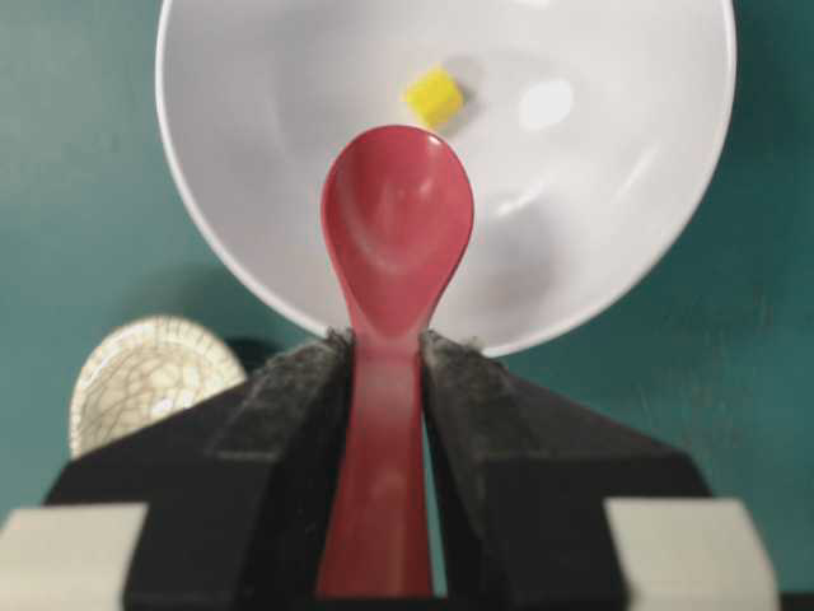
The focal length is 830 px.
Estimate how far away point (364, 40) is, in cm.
26.2
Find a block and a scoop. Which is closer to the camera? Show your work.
Block: at (433, 96), depth ≈ 25.3 cm
Scoop: at (397, 223), depth ≈ 18.4 cm
Depths: 18.4 < 25.3
Answer: scoop
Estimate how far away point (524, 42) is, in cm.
26.0
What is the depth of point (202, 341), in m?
0.262
